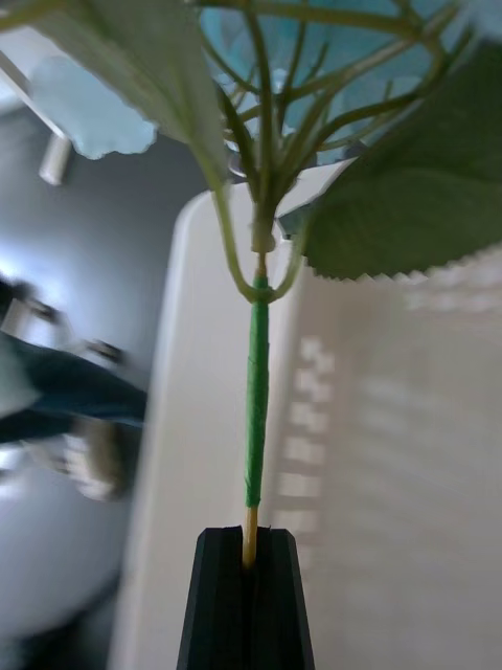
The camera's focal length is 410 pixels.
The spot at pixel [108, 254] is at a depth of 168.7 cm.
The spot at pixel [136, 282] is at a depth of 158.0 cm.
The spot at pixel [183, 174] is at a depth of 167.0 cm.
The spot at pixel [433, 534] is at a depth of 30.3 cm.
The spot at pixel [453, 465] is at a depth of 31.4 cm.
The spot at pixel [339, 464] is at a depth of 34.4 cm.
